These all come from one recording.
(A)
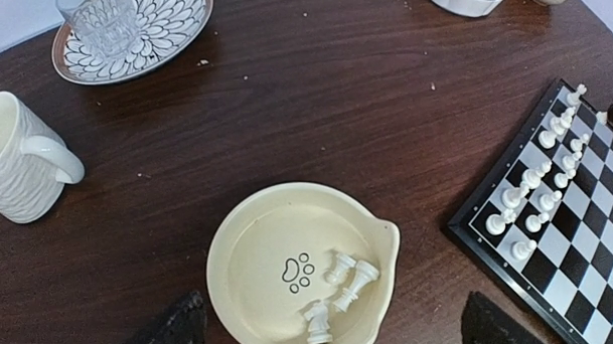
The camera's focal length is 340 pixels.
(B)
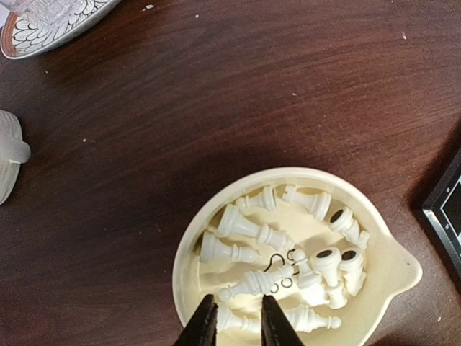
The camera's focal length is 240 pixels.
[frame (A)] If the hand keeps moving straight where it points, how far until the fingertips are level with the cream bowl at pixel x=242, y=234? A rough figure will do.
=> About 128 millimetres
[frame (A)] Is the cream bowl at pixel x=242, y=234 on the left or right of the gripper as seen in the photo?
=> Left
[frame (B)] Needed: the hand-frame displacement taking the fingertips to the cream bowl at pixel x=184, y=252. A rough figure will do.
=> Left by 30 millimetres, then up by 0 millimetres, then forward by 33 millimetres
